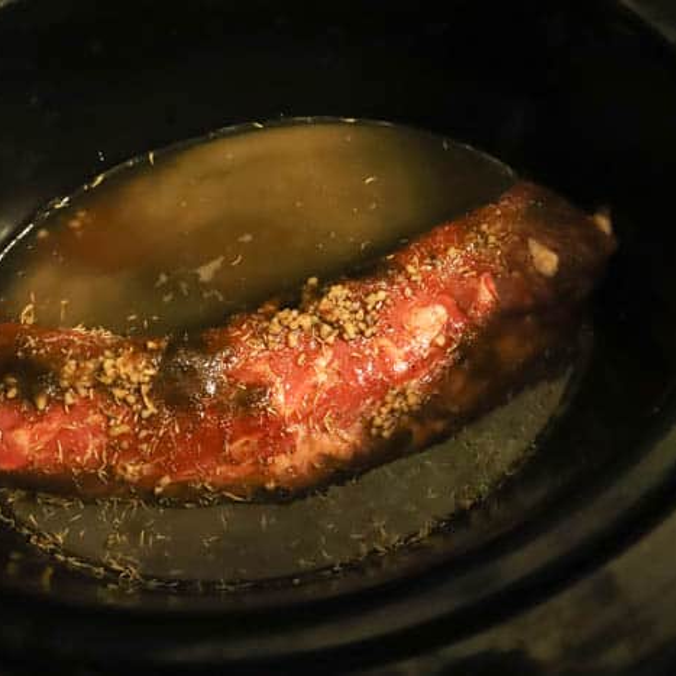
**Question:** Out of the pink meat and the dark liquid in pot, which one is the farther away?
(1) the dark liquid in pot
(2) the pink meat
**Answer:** (1)

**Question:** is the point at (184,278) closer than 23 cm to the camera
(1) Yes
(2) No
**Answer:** (2)

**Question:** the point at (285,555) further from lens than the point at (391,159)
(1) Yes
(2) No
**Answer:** (2)

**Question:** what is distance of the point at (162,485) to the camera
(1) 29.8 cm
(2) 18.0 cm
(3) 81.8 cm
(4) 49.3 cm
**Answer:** (4)

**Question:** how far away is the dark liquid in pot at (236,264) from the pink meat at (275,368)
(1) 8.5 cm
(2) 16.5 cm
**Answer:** (1)

